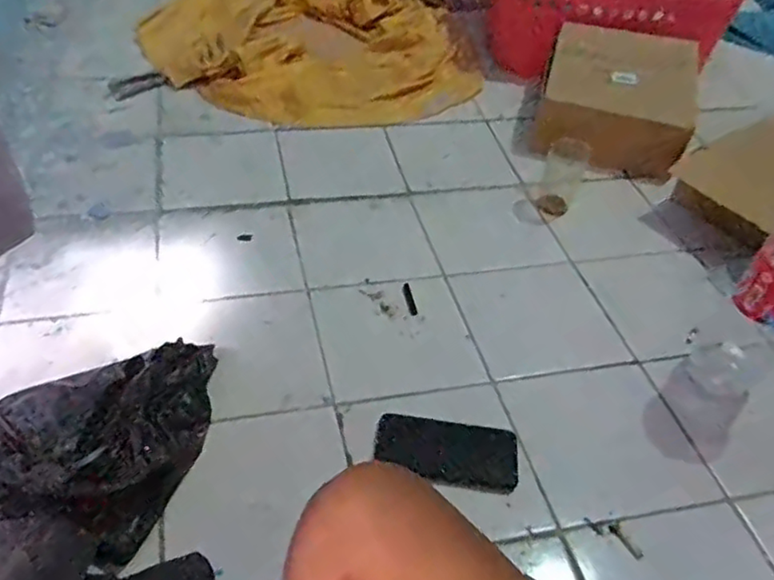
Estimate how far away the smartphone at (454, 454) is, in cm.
72.8
